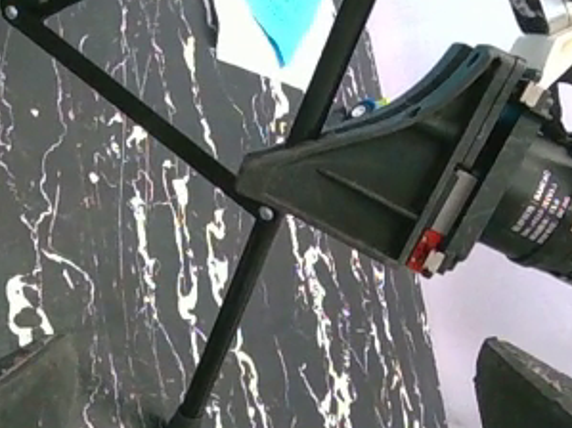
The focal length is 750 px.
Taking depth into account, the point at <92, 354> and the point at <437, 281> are 55 cm apart.
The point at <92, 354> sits 39 cm from the camera.
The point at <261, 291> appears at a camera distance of 55 cm.
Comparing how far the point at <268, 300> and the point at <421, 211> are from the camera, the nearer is the point at <421, 211>.
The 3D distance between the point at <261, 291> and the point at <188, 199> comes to 10 cm.
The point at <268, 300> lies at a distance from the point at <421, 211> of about 25 cm.
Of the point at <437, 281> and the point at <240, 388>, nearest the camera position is the point at <240, 388>.
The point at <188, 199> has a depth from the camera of 50 cm.
